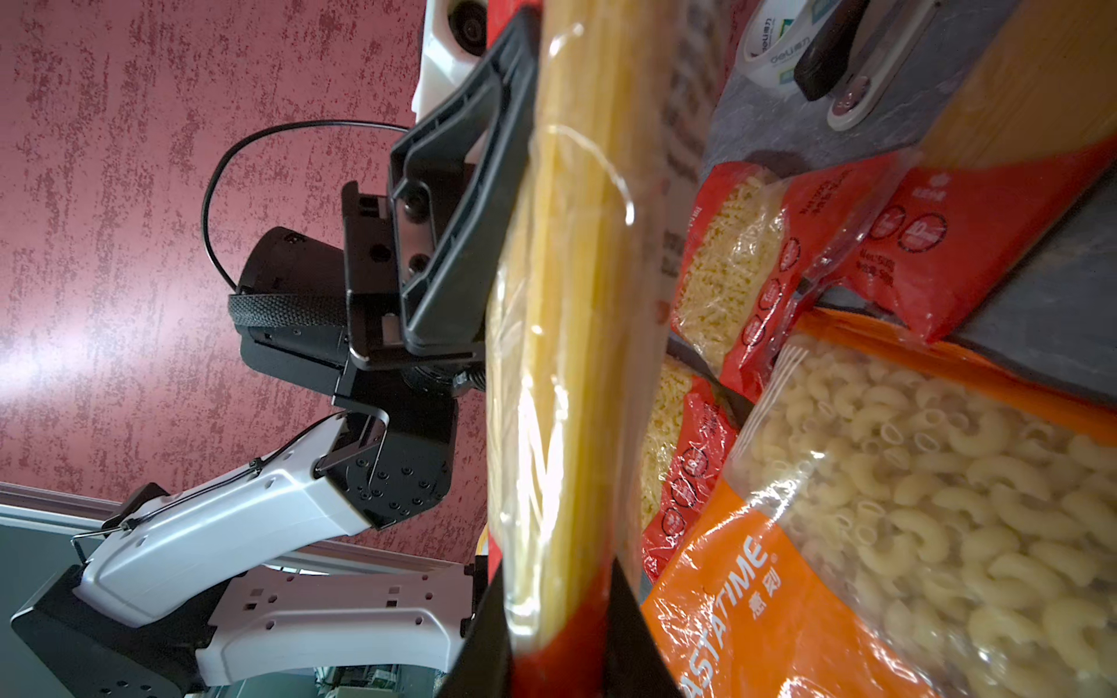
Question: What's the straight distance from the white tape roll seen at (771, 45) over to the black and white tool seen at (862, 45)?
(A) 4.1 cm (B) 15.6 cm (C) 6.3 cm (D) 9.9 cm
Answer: B

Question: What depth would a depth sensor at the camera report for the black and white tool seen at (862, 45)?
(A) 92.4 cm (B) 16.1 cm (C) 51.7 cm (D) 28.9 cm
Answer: D

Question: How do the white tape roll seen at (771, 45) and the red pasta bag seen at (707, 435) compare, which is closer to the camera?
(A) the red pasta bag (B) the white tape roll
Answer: A

